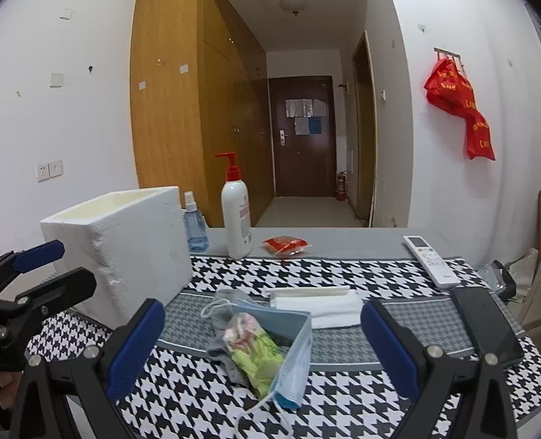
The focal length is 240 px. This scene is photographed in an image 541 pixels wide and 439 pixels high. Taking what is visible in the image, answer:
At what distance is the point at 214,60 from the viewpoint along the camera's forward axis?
1.485m

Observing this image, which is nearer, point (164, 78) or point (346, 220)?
point (164, 78)

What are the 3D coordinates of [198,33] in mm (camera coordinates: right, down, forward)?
(-470, -1270, 1183)

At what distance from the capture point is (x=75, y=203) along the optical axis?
1.018 metres

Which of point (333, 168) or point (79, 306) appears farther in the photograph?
point (333, 168)

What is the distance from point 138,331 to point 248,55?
10.095 ft

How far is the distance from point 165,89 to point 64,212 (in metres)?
1.427

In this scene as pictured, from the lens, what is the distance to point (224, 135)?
5.909ft

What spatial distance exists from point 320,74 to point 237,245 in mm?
3836

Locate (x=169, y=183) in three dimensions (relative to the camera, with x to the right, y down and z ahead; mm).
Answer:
(-709, -264, 1555)

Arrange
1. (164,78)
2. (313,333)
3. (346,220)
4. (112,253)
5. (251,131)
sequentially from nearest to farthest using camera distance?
(112,253)
(313,333)
(164,78)
(251,131)
(346,220)

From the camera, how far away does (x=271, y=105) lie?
3.593 m

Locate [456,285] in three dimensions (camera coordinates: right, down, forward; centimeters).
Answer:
(29.8, 9.9, 28.1)

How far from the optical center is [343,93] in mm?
3298

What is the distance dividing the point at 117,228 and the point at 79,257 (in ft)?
0.225

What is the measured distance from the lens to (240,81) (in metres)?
2.114

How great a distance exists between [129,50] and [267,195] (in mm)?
2653

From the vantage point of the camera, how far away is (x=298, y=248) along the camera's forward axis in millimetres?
441

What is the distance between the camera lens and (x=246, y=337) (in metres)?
0.206

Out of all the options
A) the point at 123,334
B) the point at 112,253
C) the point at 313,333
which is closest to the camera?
the point at 123,334

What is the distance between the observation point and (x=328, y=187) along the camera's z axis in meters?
3.867

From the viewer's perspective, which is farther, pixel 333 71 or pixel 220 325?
pixel 333 71

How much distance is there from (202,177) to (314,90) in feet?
9.411
